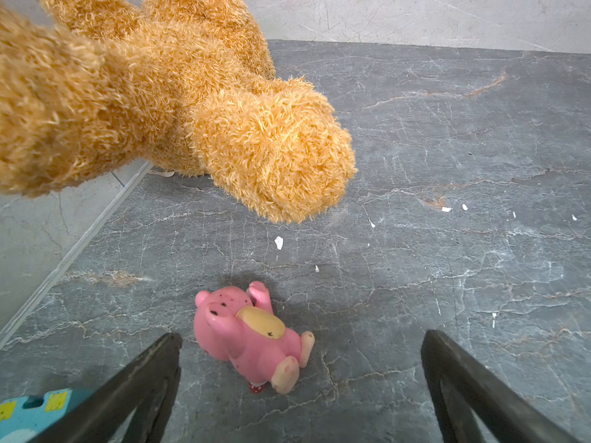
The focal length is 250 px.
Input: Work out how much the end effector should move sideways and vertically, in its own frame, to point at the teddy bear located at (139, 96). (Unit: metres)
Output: Move 0.084 m left and 0.080 m up.
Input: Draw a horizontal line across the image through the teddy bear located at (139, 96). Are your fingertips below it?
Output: Yes.
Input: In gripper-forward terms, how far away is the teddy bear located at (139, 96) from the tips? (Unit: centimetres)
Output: Around 7.7 cm to go.
